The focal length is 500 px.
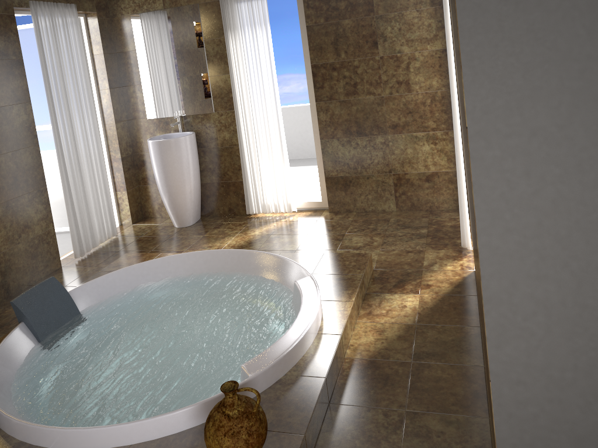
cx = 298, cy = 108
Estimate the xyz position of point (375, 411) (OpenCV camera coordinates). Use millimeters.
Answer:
(327, 1293, 2149)

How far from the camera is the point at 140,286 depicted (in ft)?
11.4

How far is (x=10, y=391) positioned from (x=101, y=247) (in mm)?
2251

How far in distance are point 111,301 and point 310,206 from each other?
84.8 inches

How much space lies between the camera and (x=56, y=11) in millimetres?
4454

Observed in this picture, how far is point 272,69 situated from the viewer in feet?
15.6

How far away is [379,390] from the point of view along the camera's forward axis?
7.46 feet

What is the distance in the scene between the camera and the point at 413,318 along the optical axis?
2.82 m

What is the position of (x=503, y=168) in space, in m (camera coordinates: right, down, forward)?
(0.26, 0.08, 0.65)

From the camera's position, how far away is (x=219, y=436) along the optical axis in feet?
5.73

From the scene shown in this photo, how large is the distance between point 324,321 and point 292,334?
291mm

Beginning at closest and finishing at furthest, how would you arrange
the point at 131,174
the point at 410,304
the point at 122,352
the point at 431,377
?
the point at 431,377, the point at 122,352, the point at 410,304, the point at 131,174

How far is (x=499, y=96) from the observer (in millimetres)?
641

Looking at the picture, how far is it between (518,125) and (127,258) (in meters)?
3.87

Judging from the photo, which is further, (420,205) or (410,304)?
(420,205)

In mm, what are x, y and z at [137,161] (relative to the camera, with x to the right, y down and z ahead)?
(-1715, 566, 5360)

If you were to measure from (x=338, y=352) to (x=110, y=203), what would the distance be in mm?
3138

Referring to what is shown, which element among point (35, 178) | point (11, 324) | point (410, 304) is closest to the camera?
point (410, 304)

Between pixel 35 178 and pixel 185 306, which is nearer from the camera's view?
pixel 185 306

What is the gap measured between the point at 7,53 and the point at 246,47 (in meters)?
1.97

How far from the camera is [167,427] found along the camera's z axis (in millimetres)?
1989

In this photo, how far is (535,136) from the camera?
0.64 metres

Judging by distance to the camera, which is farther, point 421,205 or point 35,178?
point 421,205
